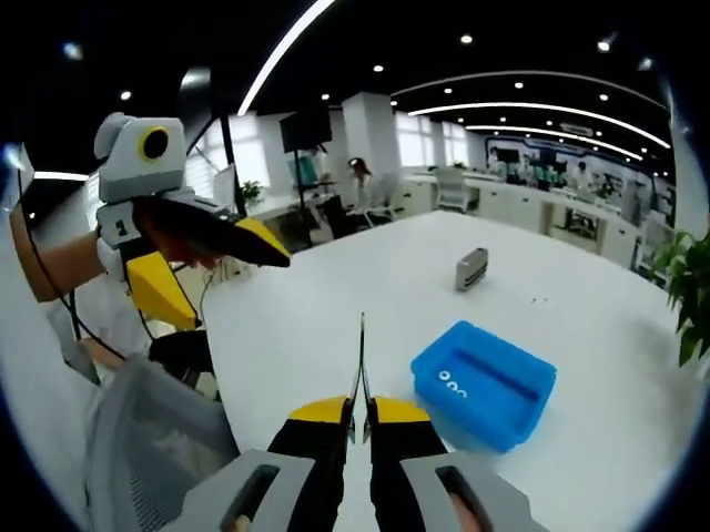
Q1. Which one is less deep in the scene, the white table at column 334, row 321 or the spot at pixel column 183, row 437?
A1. The spot at pixel column 183, row 437

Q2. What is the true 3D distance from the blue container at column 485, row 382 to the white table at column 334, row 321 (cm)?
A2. Roughly 28.8 cm

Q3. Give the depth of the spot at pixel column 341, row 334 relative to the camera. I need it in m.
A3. Roughly 0.410 m

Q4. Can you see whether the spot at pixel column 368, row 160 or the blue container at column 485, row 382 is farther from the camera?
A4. The spot at pixel column 368, row 160

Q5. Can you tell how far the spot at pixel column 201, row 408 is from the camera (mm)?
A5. Roughly 240 mm

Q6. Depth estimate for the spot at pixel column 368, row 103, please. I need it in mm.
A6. Roughly 3230 mm

